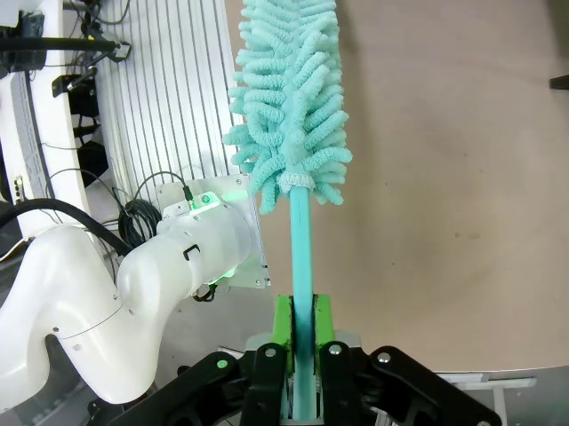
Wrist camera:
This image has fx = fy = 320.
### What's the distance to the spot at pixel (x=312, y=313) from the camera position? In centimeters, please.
roughly 13.7 cm

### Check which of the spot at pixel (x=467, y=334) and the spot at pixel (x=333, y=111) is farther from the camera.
the spot at pixel (x=467, y=334)

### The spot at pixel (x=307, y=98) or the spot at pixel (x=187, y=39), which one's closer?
the spot at pixel (x=307, y=98)

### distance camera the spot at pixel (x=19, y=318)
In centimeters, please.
roughly 26.1 cm

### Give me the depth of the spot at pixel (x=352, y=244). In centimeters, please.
roughly 40.6 cm

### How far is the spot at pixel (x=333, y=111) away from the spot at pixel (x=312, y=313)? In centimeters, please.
roughly 10.0 cm

